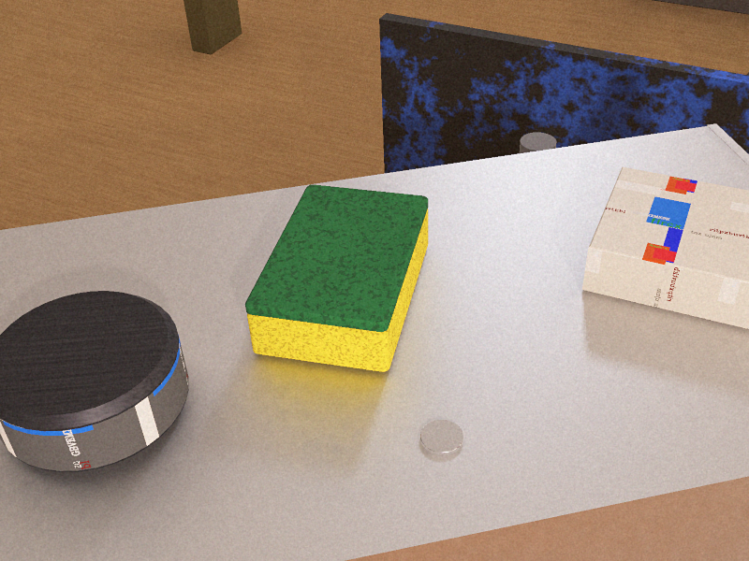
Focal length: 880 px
1. Now determine: the point at [330, 69] or the can located at [89, 381], which is farther from the camera?
The point at [330, 69]
2. Guess how far the point at [658, 202] is from the lens. [millimeters]
460 mm
3. Tell me: the point at [377, 163] or the point at [320, 269], which is nearer the camera?
The point at [320, 269]
4. Depth estimate for the coin located at [442, 437], please. [millimeters]
377 mm
